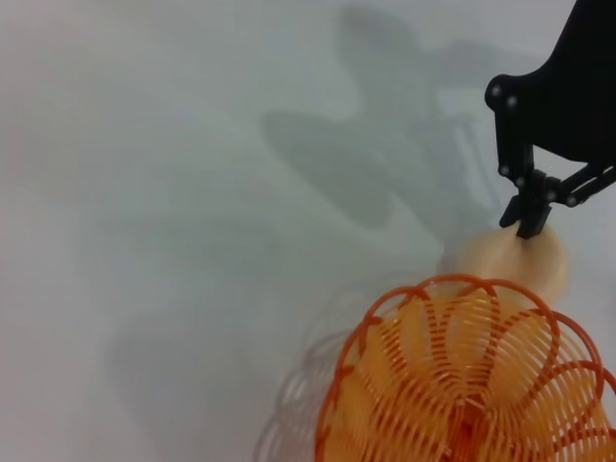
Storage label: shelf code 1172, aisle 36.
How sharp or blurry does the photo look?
The photo looks somewhat soft and grainy, with blurry shadows on the pale surface.
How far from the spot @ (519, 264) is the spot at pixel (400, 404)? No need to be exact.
5 inches
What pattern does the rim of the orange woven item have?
Its rim is made of looping, scalloped strands that look like petals.
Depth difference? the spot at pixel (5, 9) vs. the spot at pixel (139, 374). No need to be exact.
5 inches
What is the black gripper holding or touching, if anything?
A pale, cream-coloured rounded object, it appears.
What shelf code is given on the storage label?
The shelf code is 1172.
